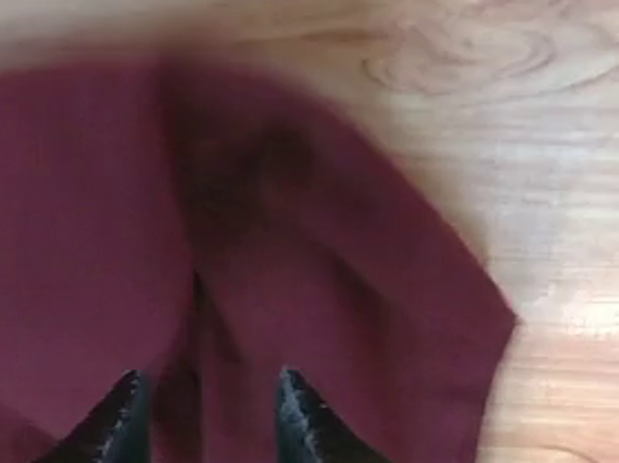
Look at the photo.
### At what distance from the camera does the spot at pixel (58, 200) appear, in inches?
Its depth is about 9.3 inches.

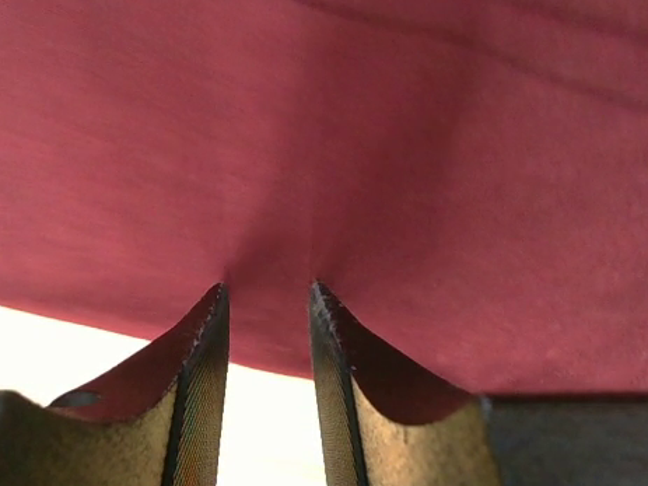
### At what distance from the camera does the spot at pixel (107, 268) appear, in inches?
Its depth is about 6.1 inches.

